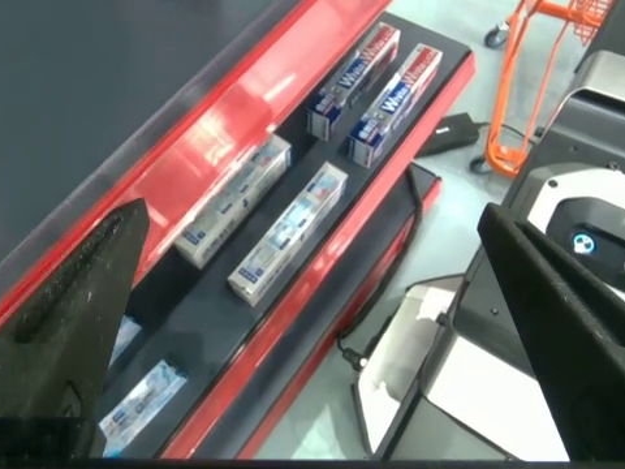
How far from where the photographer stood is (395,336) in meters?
0.869

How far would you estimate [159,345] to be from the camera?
575 mm

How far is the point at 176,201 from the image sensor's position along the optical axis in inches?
8.15

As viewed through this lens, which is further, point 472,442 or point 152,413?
point 152,413

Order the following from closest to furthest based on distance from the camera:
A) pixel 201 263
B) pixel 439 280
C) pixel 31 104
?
pixel 31 104, pixel 201 263, pixel 439 280

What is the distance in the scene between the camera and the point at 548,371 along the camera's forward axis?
0.099 m

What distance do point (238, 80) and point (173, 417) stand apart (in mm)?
474

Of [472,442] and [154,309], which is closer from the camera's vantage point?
[472,442]

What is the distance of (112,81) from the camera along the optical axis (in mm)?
204

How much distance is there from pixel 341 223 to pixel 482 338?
0.372 metres

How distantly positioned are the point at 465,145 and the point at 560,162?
3.213 feet

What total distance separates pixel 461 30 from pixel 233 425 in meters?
1.466

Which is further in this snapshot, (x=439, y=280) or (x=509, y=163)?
(x=509, y=163)

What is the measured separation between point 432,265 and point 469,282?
2.765 ft

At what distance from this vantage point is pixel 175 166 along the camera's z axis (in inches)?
7.93

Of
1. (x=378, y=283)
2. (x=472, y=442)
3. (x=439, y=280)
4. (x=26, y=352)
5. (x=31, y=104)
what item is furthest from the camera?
(x=378, y=283)

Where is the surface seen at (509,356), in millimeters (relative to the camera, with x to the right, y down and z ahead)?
(135, 84, 301)

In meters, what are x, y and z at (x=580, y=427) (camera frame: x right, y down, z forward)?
(0.054, 0.039, 0.089)

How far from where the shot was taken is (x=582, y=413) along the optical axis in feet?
0.288

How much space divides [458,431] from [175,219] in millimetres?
225

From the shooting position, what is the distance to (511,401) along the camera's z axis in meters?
0.285

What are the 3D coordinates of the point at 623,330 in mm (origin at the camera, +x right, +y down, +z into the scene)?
(61, 19, 88)

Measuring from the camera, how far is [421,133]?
0.749 metres
